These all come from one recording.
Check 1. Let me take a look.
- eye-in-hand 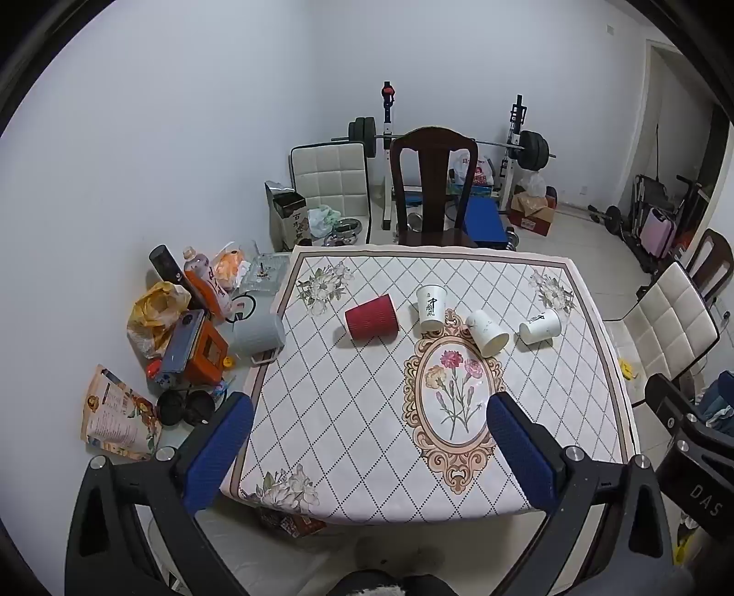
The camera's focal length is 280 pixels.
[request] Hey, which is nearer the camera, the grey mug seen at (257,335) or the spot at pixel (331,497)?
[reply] the spot at pixel (331,497)
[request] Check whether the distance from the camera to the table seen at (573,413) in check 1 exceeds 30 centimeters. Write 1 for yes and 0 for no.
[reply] 1
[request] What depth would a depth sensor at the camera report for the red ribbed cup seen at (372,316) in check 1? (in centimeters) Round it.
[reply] about 58 centimeters
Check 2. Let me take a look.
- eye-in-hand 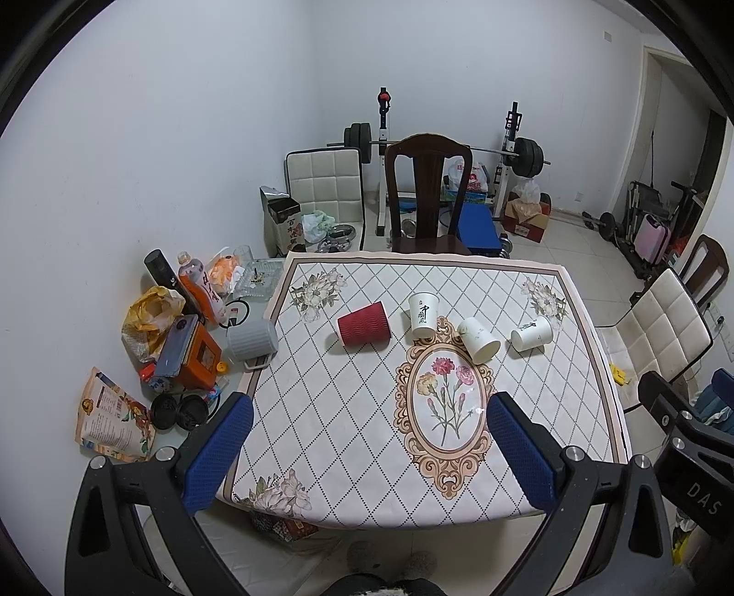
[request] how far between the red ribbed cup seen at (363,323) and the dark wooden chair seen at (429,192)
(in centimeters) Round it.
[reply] about 94 centimeters
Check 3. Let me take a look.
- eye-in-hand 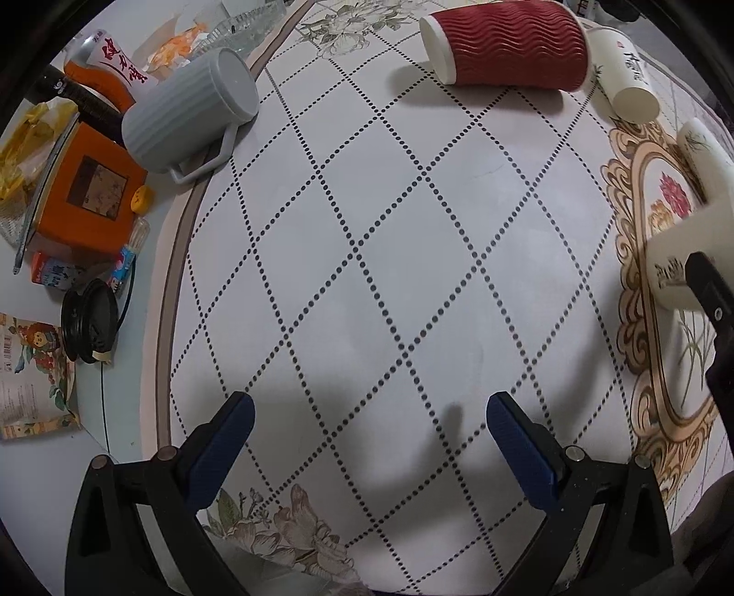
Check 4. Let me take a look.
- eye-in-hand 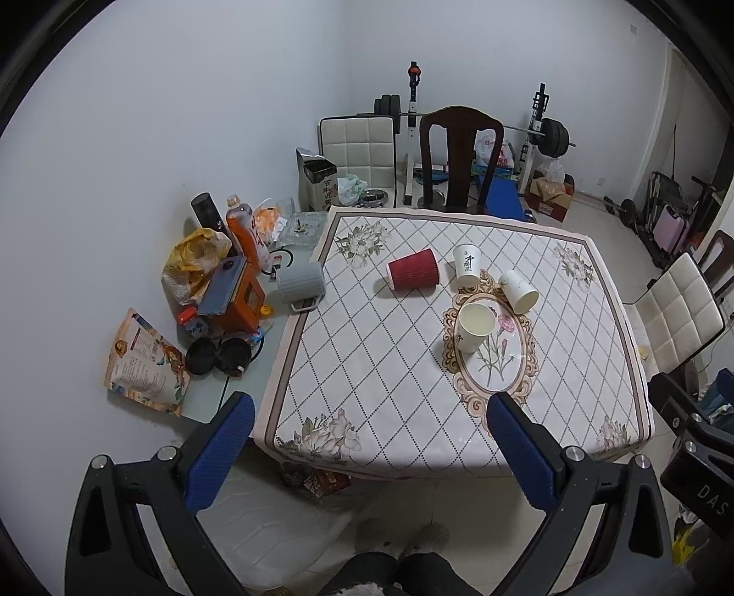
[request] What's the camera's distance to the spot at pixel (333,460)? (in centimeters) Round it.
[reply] about 46 centimeters
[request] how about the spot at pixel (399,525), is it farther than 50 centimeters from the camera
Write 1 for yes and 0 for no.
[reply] 1
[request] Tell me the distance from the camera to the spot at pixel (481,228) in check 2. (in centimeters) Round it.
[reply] about 180 centimeters
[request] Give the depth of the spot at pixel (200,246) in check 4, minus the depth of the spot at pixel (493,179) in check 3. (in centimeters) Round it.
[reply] 41 centimeters
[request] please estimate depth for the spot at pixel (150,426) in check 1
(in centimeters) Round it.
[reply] about 46 centimeters
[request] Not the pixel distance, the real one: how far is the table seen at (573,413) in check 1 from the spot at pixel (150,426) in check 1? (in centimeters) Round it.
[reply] about 95 centimeters
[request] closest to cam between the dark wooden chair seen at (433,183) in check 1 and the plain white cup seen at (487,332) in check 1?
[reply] the plain white cup
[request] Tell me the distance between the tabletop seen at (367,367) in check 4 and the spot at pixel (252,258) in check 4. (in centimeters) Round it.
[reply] about 41 centimeters
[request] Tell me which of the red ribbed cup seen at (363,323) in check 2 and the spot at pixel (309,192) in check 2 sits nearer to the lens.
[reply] the red ribbed cup seen at (363,323) in check 2
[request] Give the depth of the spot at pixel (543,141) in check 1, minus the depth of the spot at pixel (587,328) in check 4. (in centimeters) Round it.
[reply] 95 centimeters
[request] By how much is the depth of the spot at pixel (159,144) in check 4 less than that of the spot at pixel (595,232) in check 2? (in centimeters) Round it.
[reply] 183 centimeters
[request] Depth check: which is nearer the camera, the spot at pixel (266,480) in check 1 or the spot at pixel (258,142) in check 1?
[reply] the spot at pixel (266,480) in check 1
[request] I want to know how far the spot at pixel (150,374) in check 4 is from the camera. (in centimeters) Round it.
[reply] about 43 centimeters
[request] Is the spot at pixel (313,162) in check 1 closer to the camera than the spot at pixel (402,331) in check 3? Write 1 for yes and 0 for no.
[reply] 0
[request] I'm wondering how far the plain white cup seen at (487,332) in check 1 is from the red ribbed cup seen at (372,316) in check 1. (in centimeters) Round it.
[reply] about 24 centimeters
